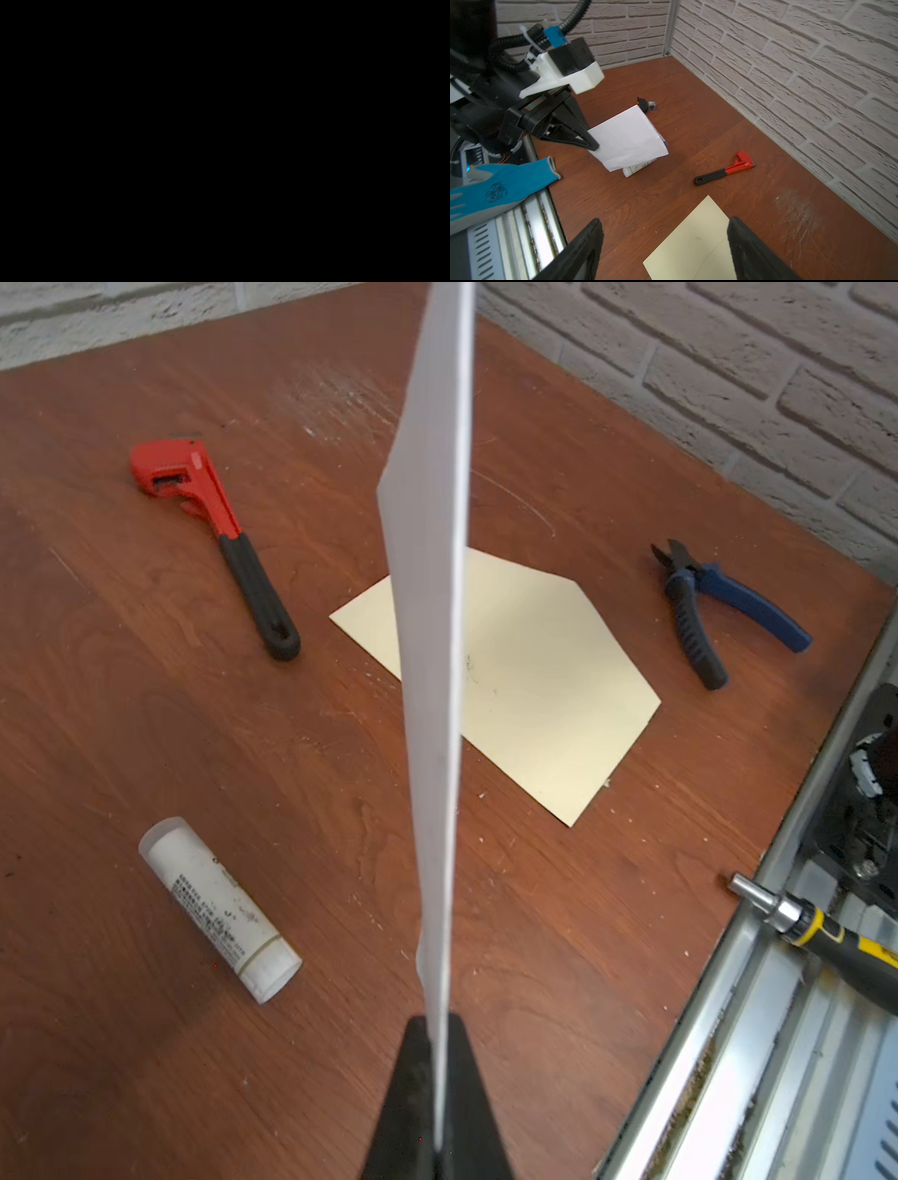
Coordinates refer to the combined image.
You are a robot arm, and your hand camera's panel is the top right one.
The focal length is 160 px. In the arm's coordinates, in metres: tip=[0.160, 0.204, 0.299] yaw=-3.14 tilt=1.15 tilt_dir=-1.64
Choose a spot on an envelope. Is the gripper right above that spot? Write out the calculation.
Envelope: pixel (691, 242)
Spot straight below the gripper: (639, 258)
Gap right in the image ≈ 0.116 m
Gap up in the image ≈ 0.028 m
Image right, in the arm's axes = (cos(yaw), sin(yaw)) = (cos(-3.14), sin(-3.14)) = (-1.000, -0.002)
Image up, in the arm's axes = (-sin(yaw), cos(yaw)) = (0.002, -1.000)
Move = gap right * image right + gap up * image up = 0.116 * (-1.000, -0.002) + 0.028 * (0.002, -1.000) = (-0.116, -0.028) m
New position = tip + move = (0.160, 0.204) + (-0.116, -0.028) = (0.044, 0.176) m
Distance to move = sqrt((-0.116)^2 + (-0.028)^2) = 0.119 m
Lined up (within 0.02 m)? 0.119 >= 0.02, so no
